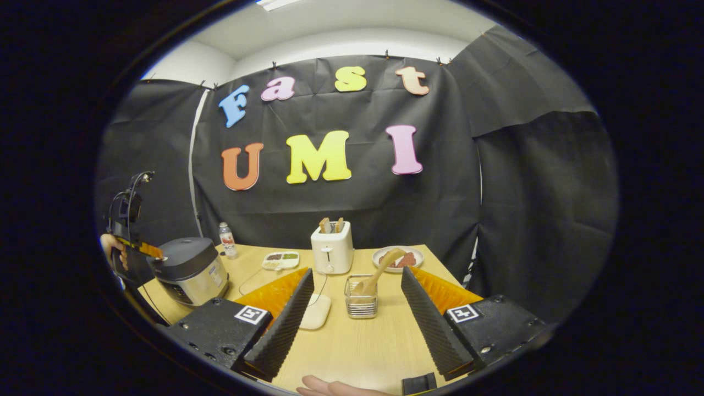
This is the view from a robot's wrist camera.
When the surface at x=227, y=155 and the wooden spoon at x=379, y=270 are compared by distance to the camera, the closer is the wooden spoon at x=379, y=270.
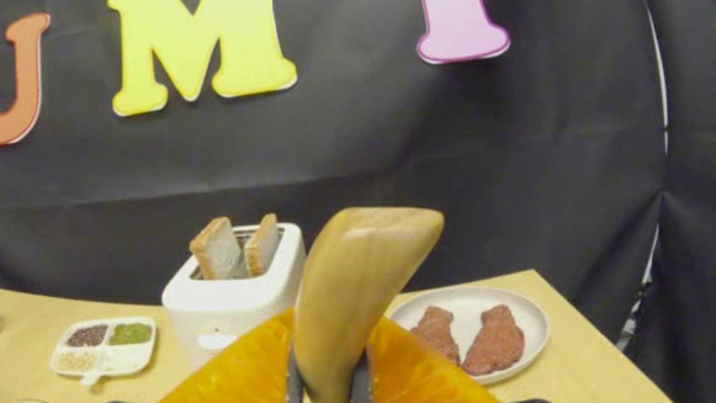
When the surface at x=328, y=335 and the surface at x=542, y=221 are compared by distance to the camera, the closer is the surface at x=328, y=335.
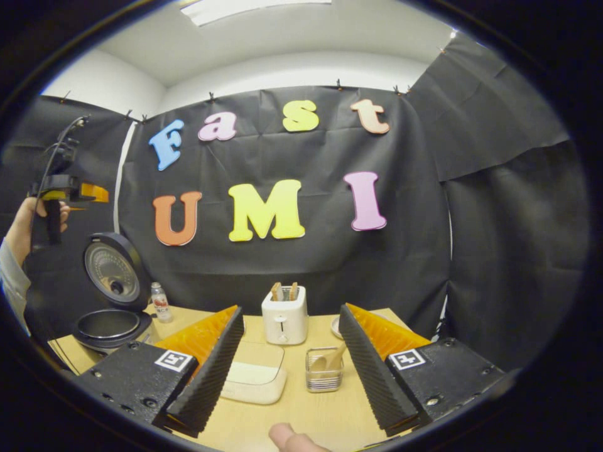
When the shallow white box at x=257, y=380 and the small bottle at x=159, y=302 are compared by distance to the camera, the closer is the shallow white box.
